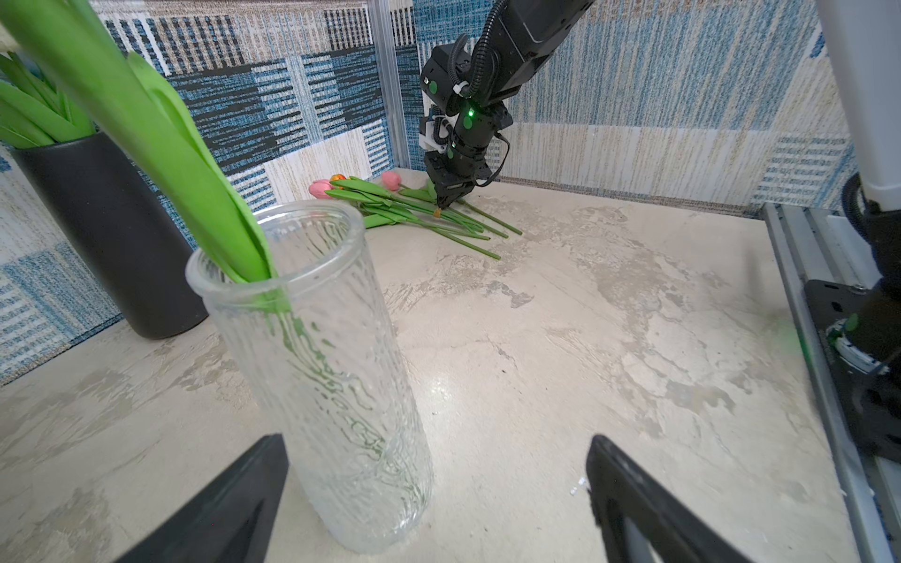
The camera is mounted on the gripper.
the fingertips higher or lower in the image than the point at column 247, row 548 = higher
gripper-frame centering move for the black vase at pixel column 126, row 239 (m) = left: 0.318, down: 0.033
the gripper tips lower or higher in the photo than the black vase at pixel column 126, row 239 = lower
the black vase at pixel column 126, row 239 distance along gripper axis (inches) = 10.0
